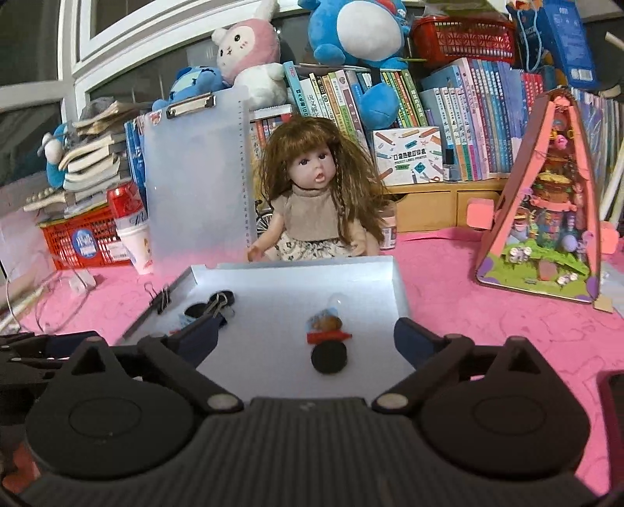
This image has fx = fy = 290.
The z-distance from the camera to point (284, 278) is 392 millimetres.
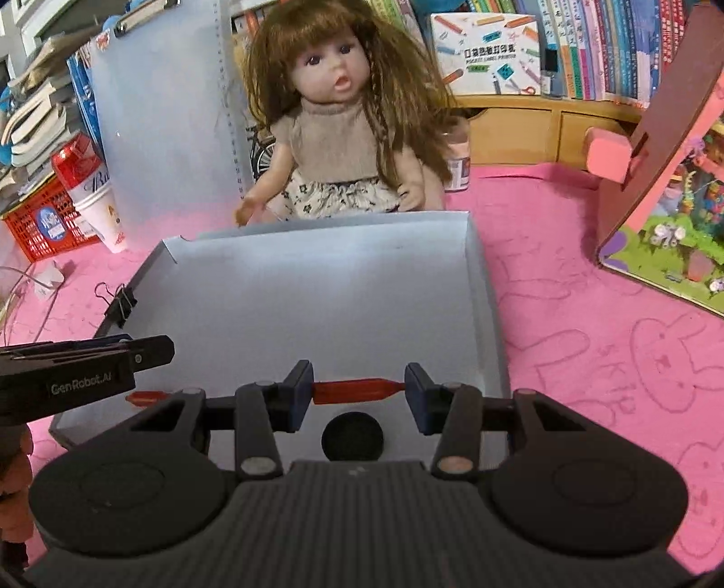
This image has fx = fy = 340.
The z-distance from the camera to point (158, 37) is 250 millimetres.
